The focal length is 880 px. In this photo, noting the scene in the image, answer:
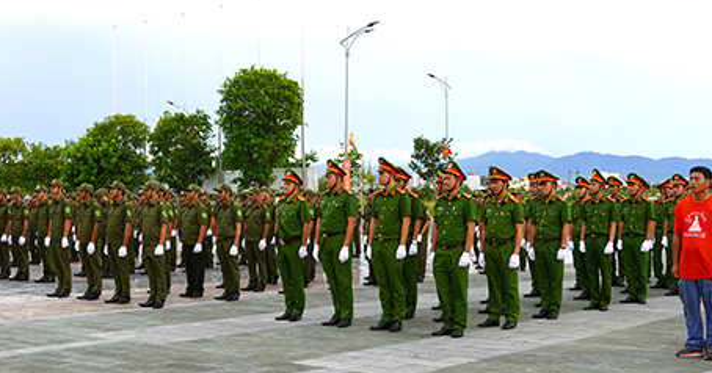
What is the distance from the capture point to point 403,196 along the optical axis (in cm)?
1129

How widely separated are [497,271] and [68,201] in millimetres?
8324

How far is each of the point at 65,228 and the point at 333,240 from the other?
19.8 feet

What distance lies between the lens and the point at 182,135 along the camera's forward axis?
58.3 m

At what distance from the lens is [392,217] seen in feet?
37.1

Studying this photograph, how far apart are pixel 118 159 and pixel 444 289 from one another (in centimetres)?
4793

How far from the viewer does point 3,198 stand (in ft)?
63.6

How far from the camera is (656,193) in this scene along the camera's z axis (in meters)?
18.6

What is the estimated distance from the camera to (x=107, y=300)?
14.9 m

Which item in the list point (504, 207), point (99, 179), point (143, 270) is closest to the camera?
point (504, 207)

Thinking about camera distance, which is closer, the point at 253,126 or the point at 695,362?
the point at 695,362

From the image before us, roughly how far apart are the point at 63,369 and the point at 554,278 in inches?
266

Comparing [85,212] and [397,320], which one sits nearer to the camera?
[397,320]

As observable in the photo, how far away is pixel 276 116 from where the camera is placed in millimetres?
56325

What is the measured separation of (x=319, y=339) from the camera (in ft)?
34.2

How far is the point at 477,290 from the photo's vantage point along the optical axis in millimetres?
16398

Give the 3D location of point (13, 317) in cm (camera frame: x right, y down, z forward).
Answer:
(-492, 188, 1262)

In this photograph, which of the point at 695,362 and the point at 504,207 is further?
the point at 504,207

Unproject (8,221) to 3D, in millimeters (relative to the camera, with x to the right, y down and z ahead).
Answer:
(-7474, 759, 18910)

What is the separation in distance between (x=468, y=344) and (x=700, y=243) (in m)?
2.76

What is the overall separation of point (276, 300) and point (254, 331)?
3823 mm

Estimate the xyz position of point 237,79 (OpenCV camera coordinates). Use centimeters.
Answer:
(-753, -683, 5594)

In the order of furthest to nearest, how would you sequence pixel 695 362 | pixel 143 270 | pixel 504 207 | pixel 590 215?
pixel 143 270
pixel 590 215
pixel 504 207
pixel 695 362
